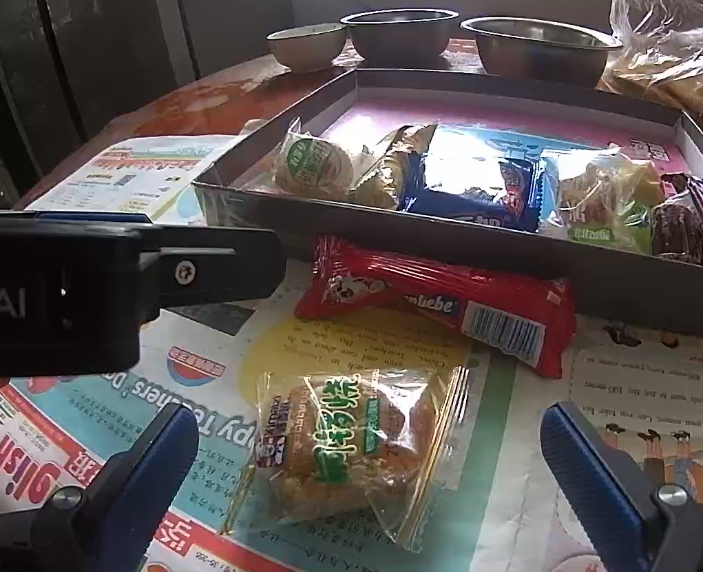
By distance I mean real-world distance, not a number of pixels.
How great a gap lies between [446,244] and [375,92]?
0.824ft

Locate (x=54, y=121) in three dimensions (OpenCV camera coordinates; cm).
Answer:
(-97.9, -53.2, 105.8)

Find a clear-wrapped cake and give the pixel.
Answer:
(349, 444)

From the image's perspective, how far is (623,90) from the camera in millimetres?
341

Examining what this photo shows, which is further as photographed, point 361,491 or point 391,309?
point 391,309

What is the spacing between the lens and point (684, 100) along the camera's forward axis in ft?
0.954

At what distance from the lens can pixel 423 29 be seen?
456mm

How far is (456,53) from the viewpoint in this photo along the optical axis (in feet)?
1.815

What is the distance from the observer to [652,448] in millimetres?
115

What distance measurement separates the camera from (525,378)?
0.147 metres

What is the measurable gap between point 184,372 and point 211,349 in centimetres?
1.6

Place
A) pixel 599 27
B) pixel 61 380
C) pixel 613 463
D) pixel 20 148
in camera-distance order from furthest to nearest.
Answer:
pixel 20 148, pixel 599 27, pixel 61 380, pixel 613 463

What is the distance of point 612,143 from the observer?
26.6 centimetres

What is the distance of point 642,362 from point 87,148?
23.66 inches

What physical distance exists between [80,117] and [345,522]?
1.344 meters

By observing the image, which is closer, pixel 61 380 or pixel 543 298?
pixel 543 298

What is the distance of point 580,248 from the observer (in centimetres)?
14.1

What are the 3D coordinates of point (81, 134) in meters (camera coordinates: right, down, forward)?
(-0.836, -0.461, 1.049)
